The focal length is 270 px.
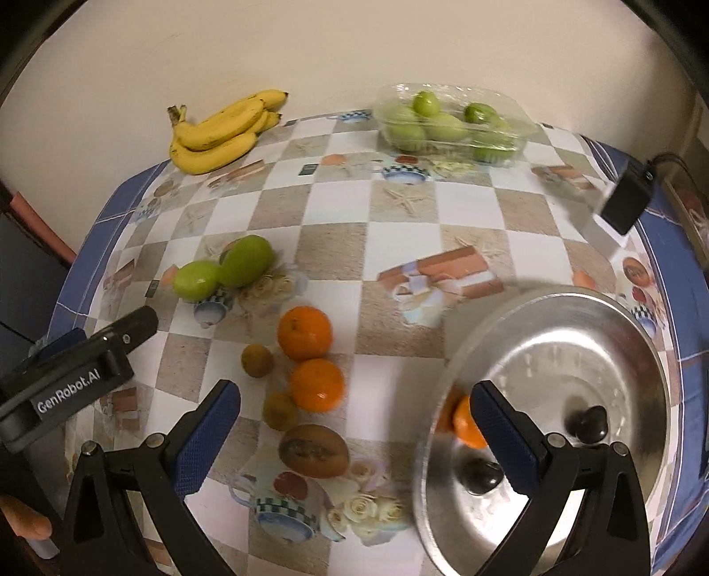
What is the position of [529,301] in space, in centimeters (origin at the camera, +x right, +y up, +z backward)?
(11.8, 0.2, -15.5)

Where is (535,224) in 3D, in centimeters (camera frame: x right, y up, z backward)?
(17.9, 7.9, -21.5)

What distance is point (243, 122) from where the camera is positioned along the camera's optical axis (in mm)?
305

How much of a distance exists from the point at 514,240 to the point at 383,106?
0.218 metres

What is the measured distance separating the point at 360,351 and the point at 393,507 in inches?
4.56

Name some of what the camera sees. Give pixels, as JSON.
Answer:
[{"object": "black charger", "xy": [627, 202]}, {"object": "steel bowl", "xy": [621, 337]}]

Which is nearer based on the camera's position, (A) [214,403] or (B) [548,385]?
(A) [214,403]

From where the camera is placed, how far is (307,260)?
23.7 centimetres

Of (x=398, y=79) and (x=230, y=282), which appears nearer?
(x=230, y=282)

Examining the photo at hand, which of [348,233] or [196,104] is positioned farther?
[196,104]

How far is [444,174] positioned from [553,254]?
0.140m

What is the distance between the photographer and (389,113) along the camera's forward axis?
0.839 ft

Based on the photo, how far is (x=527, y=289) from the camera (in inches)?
7.51

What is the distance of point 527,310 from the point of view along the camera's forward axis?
0.517 feet

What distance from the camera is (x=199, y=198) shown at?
0.318 meters

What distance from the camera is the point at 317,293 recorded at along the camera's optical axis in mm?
221

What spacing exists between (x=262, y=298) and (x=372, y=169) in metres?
0.180

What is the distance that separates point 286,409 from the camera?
0.548 ft
